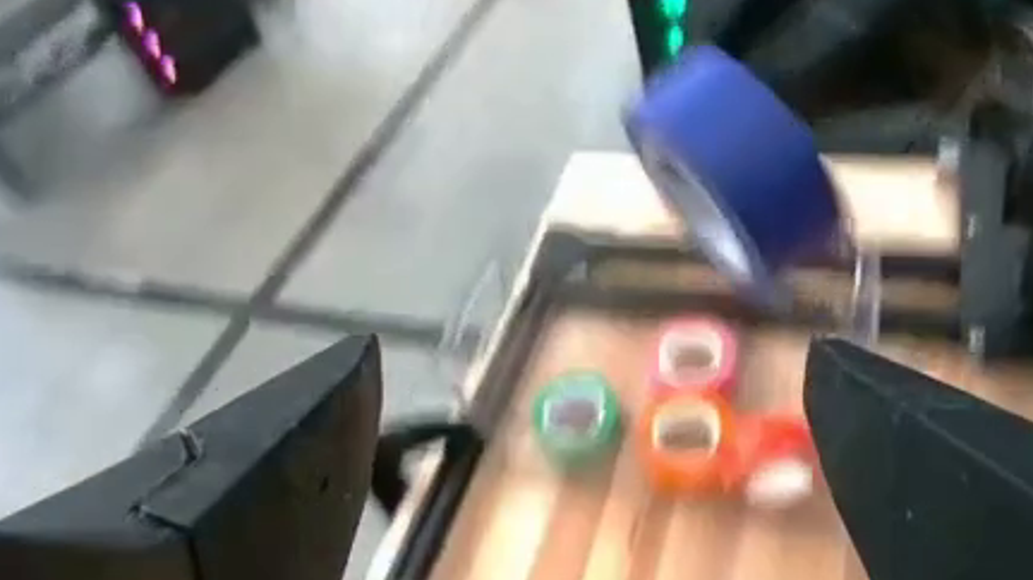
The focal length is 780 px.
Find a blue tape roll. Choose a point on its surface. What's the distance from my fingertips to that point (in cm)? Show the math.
Where the fingertips would meet: at (602, 390), depth ≈ 11.0 cm
Blue tape roll: at (725, 147), depth ≈ 17.8 cm
Ahead = object depth − fingertip depth = 17.8 − 11.0 = 6.8 cm
Right of the fingertips ≈ 3.5 cm
Down from the fingertips ≈ -4.4 cm
Total distance = √(ahead² + right² + down²) = √(6.8² + 3.5² + (-4.4)²) = 8.8 cm
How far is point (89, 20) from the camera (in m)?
3.388
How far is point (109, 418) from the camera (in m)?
2.004
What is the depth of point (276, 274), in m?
2.265
